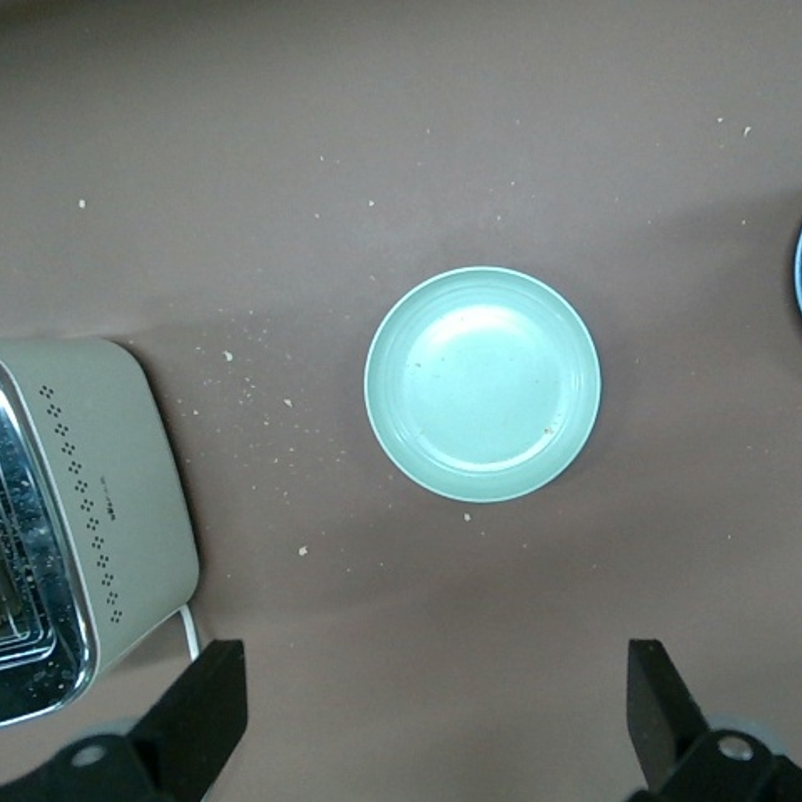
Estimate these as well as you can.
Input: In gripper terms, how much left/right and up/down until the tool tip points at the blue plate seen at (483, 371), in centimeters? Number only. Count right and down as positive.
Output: (+1.3, -5.9)
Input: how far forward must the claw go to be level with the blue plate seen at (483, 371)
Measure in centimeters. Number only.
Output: 39.8
